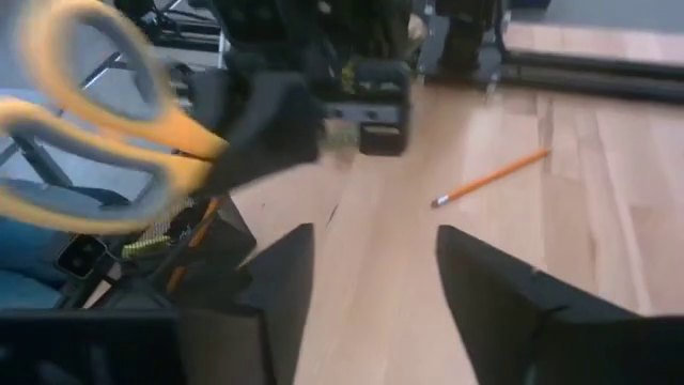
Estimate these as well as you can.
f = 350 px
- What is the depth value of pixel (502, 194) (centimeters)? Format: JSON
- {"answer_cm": 41.9}
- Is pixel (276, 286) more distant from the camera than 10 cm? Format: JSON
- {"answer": false}
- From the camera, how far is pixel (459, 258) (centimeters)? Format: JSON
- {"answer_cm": 9.2}
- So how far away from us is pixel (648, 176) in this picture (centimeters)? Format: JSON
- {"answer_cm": 41.8}
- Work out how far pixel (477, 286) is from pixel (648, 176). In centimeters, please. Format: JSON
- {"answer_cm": 47.8}
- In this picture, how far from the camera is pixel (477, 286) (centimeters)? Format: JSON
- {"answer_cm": 8.3}
